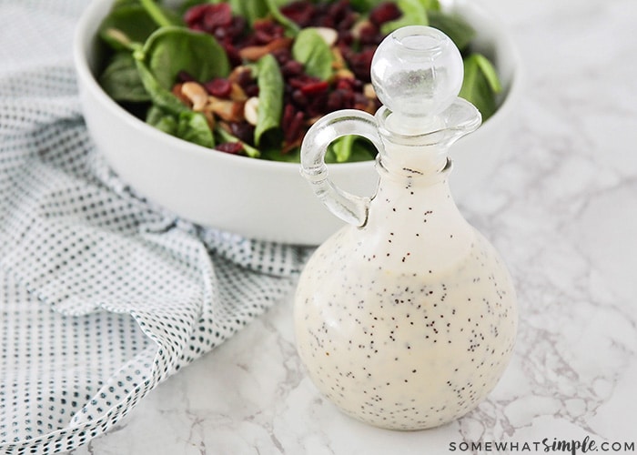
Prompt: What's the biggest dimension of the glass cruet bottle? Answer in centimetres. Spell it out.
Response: Sixteen centimetres.

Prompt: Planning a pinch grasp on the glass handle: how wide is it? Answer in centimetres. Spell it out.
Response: Three centimetres.

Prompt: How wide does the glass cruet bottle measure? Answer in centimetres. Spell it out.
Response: Eight centimetres.

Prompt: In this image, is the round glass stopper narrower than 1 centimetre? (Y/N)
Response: N.

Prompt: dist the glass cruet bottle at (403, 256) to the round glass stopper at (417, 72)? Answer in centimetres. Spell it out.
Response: Eight centimetres.

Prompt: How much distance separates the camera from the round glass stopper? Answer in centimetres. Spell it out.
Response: Fifty centimetres.

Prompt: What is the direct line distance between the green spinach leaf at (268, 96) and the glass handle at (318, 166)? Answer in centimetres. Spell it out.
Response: Seventeen centimetres.

